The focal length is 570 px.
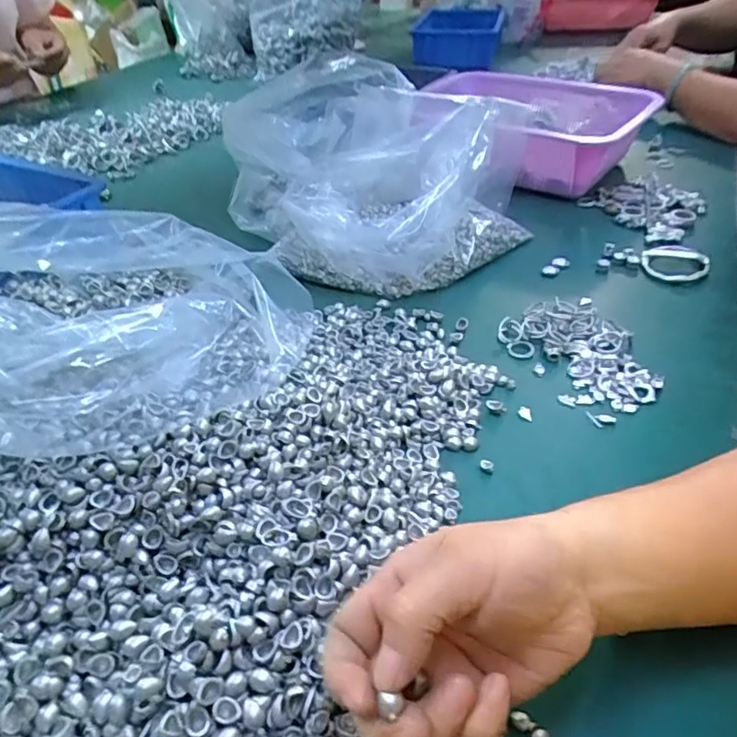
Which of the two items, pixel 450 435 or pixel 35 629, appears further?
pixel 450 435

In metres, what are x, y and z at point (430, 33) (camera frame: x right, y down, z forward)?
(0.108, -0.585, 0.990)

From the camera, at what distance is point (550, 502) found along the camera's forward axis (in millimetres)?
354

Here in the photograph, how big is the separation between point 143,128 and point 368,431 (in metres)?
0.742

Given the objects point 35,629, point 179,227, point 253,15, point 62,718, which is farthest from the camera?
point 253,15

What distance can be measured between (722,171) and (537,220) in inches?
9.27

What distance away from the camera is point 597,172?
62.4cm

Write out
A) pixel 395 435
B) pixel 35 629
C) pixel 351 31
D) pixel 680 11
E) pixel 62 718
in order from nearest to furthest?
pixel 62 718 < pixel 35 629 < pixel 395 435 < pixel 680 11 < pixel 351 31

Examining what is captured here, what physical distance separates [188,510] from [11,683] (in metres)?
0.109

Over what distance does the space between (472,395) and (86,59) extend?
8.558ft

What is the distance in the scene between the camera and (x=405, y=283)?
21.14 inches

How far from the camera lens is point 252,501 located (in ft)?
1.064

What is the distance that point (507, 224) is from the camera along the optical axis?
0.578 m

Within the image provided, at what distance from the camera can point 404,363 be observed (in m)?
0.442

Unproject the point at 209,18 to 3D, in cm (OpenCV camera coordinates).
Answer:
(-36.0, -79.2, 128.4)

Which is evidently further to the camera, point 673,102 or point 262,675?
point 673,102

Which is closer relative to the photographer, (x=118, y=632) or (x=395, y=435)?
(x=118, y=632)

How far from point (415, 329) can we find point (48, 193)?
417 mm

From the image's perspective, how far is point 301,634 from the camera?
0.264 metres

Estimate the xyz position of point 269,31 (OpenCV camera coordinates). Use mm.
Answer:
(-190, -648, 1089)

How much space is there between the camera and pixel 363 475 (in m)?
0.359

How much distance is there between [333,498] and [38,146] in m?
0.790

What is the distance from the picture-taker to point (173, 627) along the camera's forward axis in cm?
27.3
